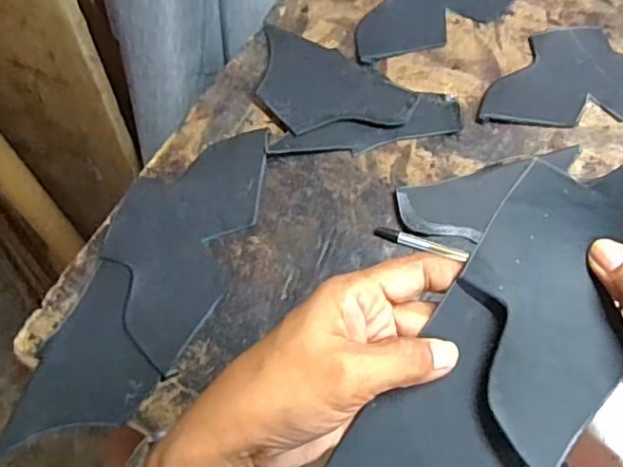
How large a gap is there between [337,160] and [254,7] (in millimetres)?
240

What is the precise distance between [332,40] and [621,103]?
242 millimetres

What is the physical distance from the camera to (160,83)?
2.037 ft

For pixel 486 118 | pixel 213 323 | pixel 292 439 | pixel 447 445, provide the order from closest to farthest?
1. pixel 292 439
2. pixel 447 445
3. pixel 213 323
4. pixel 486 118

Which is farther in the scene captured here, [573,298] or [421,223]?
[421,223]

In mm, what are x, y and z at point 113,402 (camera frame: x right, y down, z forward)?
(-120, 105, 374)

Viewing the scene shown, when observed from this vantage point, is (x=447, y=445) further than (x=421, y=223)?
No

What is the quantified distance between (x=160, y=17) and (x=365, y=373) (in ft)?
1.470

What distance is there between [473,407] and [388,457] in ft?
0.151

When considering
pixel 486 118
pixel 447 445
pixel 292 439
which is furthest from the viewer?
pixel 486 118

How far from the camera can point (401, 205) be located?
41.5 centimetres

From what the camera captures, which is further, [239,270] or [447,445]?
[239,270]

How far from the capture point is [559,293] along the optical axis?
256 millimetres

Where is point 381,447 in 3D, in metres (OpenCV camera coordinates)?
(0.033, 0.100, 0.265)

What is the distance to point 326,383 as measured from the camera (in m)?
0.230

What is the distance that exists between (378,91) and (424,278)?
0.775 feet

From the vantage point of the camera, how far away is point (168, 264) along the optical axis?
1.370ft

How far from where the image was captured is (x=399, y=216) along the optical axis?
0.414 meters

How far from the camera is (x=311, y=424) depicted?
0.233 metres

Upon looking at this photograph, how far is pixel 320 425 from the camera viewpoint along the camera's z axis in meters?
0.234

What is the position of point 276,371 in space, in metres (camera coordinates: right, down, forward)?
(-0.013, 0.057, 0.239)

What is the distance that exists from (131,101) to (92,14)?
101 millimetres

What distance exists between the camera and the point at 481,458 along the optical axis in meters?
0.258
